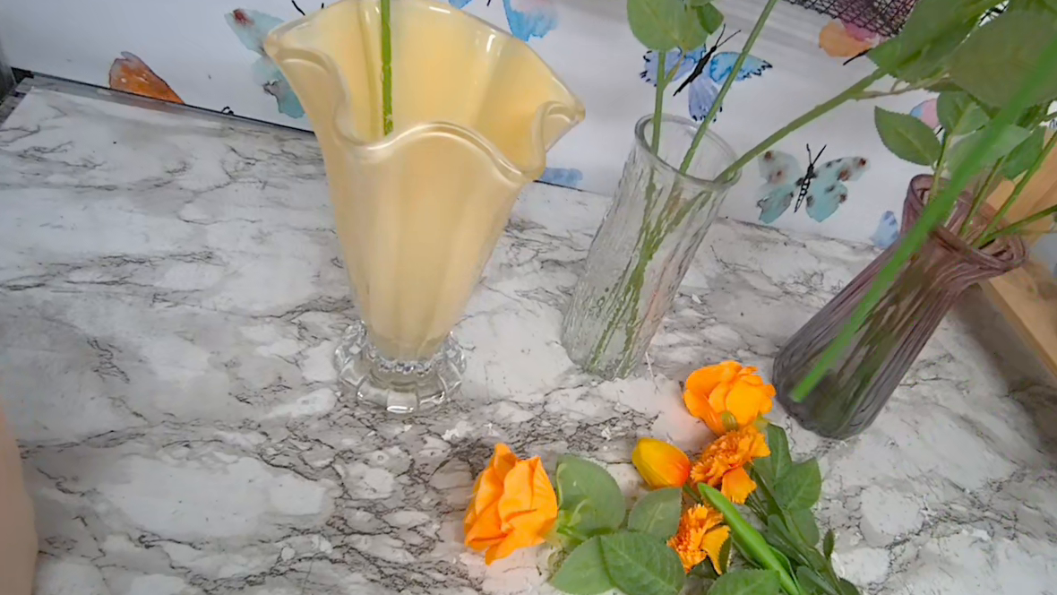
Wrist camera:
**If this photo were rotated 90 degrees counterclockwise, would the orange tulip seen at (664, 464) be below or above the yellow ruffled vase seen at (425, 185)?**
above

**If something were placed exactly halfway between the orange tulip seen at (664, 464) and the yellow ruffled vase seen at (425, 185), would it appear to the left of the orange tulip seen at (664, 464)?**
yes

